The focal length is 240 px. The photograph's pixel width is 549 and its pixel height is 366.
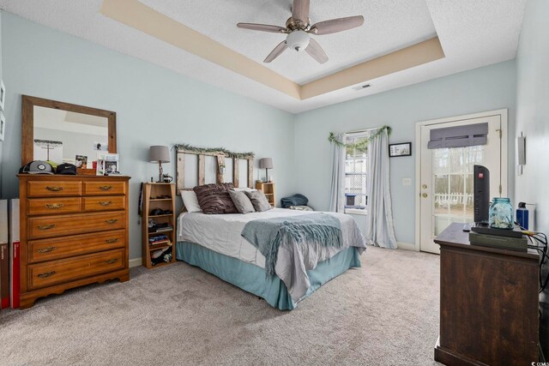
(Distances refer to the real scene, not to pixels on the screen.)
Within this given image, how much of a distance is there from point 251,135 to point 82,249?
10.6 feet

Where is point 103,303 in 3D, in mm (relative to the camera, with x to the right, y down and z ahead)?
(-1587, 1114, 2246)

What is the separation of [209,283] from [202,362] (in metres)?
1.23

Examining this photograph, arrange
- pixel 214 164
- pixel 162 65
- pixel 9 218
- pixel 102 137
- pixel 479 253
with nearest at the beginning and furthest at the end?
pixel 479 253
pixel 9 218
pixel 102 137
pixel 162 65
pixel 214 164

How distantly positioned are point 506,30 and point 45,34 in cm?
495

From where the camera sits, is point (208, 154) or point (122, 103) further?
point (208, 154)

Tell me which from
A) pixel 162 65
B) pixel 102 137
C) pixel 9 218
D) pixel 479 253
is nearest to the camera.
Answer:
pixel 479 253

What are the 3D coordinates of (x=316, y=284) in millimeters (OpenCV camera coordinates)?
(443, 1057, 2529)

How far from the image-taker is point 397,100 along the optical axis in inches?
166

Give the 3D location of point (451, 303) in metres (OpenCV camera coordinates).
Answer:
(1.07, 0.72, 1.46)

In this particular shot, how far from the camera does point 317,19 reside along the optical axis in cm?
287

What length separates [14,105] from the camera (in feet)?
8.01

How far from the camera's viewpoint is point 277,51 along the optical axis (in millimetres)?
2914

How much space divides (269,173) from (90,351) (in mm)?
3919

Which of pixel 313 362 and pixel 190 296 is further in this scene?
pixel 190 296

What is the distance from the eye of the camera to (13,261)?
2133 millimetres

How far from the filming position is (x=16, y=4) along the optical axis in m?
2.29

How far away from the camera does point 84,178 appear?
8.07 ft

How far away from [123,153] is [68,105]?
2.44ft

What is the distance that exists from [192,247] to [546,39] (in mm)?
3677

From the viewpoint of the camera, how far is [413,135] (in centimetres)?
402

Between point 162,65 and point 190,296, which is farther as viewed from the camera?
point 162,65

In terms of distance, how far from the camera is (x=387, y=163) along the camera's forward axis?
4281 mm
